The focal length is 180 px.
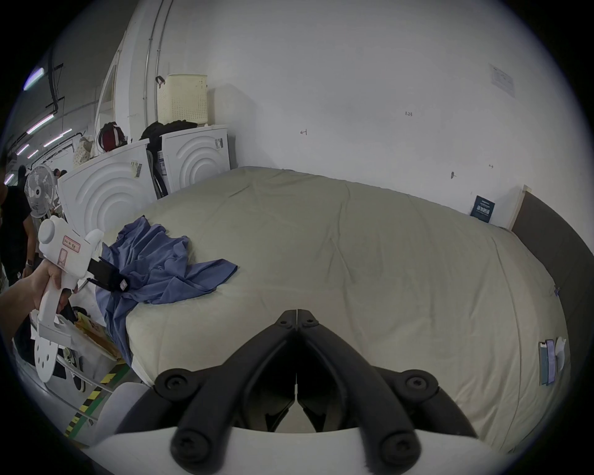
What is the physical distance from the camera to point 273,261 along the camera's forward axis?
1.193 feet

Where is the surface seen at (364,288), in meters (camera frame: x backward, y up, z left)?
(-0.306, -0.096, -0.127)

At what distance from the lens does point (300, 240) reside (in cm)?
42.5

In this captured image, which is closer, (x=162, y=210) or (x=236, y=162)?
(x=162, y=210)

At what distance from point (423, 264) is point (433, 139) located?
0.80 metres

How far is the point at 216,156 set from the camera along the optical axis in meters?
0.95

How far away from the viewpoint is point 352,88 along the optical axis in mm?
769

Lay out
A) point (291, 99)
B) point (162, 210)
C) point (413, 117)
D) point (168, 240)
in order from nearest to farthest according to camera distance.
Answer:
point (168, 240)
point (162, 210)
point (413, 117)
point (291, 99)

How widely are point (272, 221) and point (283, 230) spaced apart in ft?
0.18

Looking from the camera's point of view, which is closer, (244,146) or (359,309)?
(359,309)

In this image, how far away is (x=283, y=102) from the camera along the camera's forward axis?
3.328 feet

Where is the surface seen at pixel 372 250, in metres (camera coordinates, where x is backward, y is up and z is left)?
(-0.398, -0.031, -0.181)

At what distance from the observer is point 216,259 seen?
1.188 feet

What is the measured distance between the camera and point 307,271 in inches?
13.46

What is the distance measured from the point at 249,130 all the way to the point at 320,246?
1115mm

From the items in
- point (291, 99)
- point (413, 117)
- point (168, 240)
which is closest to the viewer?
point (168, 240)

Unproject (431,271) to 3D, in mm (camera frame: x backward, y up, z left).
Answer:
(-335, -81, -319)

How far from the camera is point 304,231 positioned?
1.500 feet

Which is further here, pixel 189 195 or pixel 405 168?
pixel 405 168

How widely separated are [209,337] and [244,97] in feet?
5.37

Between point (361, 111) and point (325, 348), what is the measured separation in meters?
1.16

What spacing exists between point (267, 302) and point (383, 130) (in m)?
1.06

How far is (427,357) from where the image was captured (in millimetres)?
181
